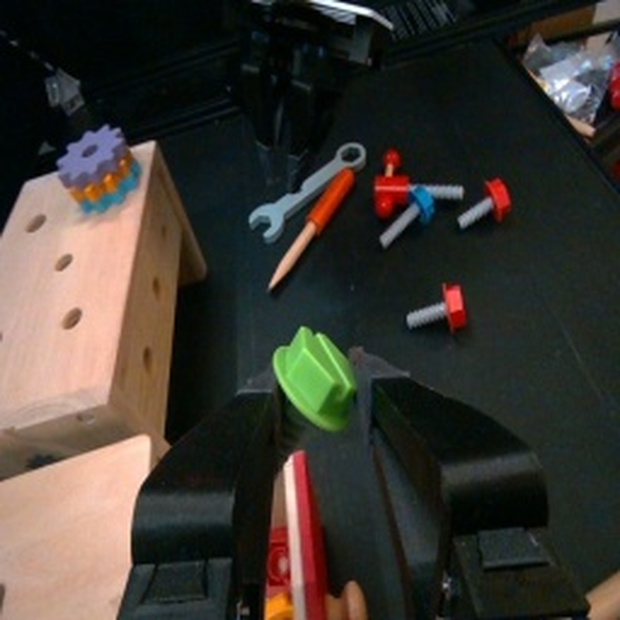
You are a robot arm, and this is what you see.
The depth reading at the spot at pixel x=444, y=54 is 555 mm.
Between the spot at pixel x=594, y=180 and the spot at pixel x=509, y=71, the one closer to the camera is the spot at pixel x=594, y=180.
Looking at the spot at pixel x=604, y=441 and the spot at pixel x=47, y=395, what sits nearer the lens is the spot at pixel x=47, y=395.
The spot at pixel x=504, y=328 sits 323 mm from the camera.
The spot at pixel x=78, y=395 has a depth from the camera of 199 mm.
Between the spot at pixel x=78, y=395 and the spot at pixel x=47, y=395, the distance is 19 mm.
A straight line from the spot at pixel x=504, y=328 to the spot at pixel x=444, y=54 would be 377 mm long.
